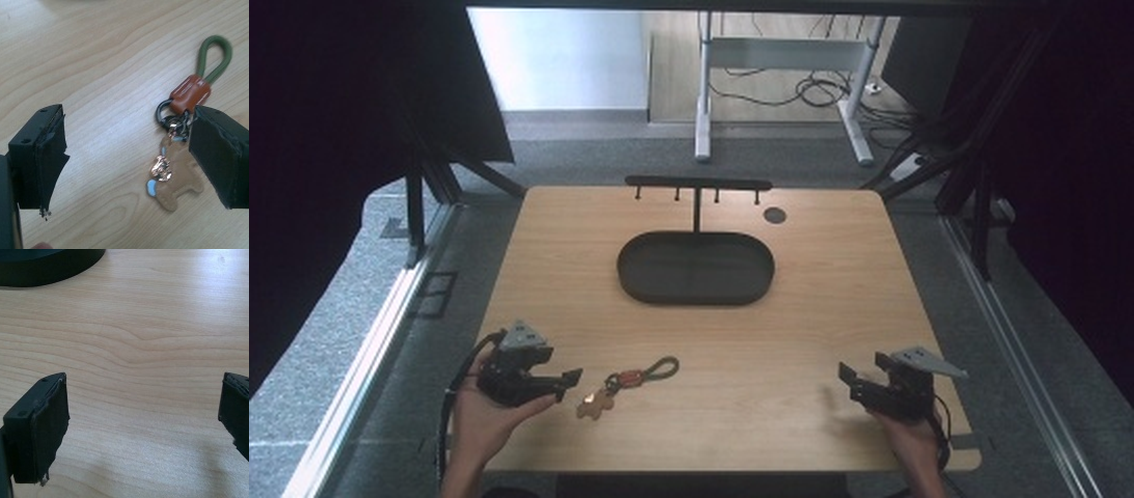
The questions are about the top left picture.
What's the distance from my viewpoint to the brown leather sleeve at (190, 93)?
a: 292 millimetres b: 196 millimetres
b
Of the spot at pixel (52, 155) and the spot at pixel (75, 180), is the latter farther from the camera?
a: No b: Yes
b
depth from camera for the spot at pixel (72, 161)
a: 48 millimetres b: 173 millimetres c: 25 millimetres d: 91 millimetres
b
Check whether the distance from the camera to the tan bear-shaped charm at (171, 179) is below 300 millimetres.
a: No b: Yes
b
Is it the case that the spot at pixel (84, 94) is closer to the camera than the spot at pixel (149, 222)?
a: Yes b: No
b
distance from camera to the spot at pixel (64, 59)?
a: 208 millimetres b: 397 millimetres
a
